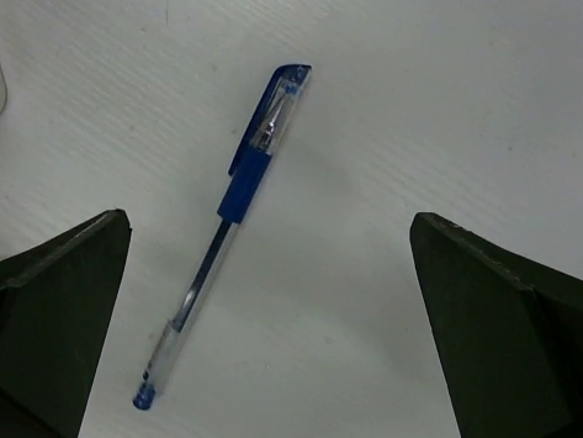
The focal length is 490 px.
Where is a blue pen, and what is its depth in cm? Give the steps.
Position in the image: (273, 114)
Edges: (135, 405), (296, 64)
Apparent span = sqrt((296 - 135)^2 + (405 - 64)^2) = 377 px
Physical span: about 14.8 cm
Distance = focal length * physical span / apparent span = 490 * 14.8 / 377 = 19.2 cm
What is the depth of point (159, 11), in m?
0.182
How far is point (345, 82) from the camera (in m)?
0.188
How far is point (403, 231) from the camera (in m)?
0.194
